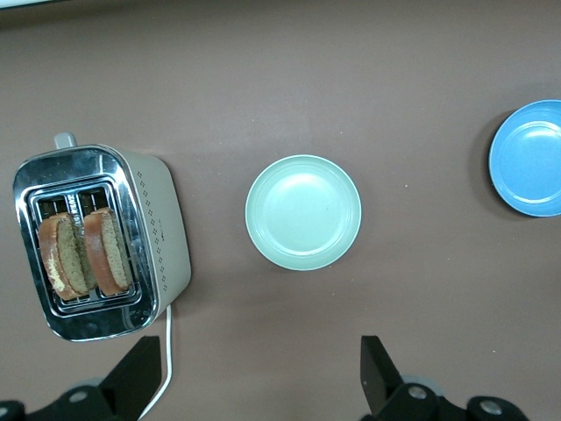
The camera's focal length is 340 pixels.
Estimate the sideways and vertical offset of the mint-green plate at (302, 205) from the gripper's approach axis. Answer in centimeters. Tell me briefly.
Move 4.4 centimeters right and 3.9 centimeters up.

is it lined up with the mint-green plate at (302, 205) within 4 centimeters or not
No.

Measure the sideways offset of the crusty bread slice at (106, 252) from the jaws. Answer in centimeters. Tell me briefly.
From here, 19.4 centimeters left.

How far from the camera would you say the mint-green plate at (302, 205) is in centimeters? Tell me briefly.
Estimated at 59.5 centimeters.

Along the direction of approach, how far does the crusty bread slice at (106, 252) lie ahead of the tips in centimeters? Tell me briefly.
Around 22.6 centimeters forward.

